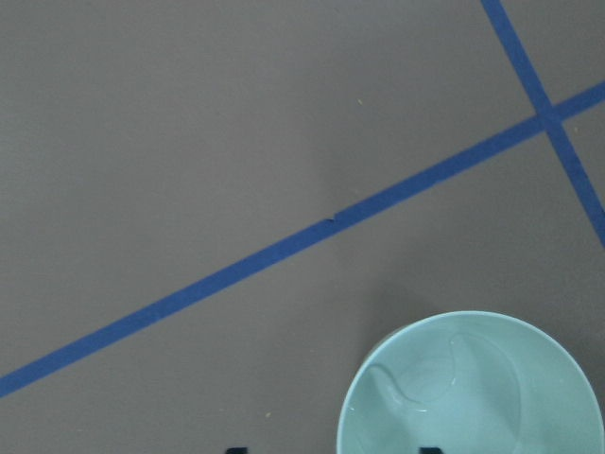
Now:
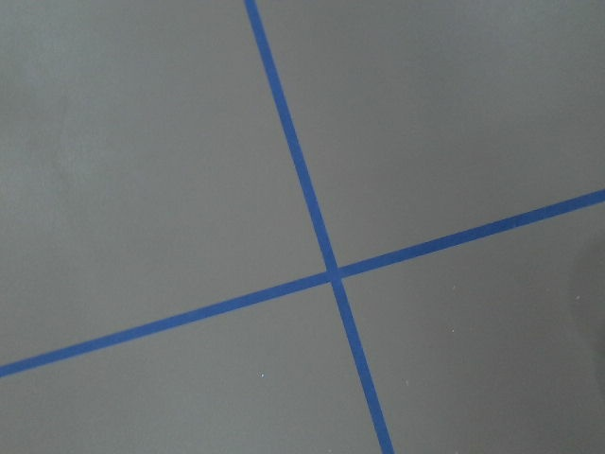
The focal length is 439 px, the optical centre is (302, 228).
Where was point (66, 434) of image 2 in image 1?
out of view
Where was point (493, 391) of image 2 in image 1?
out of view
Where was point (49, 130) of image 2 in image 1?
out of view
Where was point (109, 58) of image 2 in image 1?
out of view
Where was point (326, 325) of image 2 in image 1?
out of view
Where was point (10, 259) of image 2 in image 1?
out of view
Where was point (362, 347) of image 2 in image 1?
out of view
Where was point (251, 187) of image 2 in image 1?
out of view
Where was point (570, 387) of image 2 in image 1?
out of view
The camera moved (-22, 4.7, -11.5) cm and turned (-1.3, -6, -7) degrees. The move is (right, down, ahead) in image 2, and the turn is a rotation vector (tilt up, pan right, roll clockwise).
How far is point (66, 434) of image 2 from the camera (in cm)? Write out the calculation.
Match in image 1: out of view, so can't triangulate
Depth by eye ≈ 40.6 cm
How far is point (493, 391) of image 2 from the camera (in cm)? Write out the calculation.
Match in image 1: out of view, so can't triangulate
Depth by eye ≈ 38.0 cm
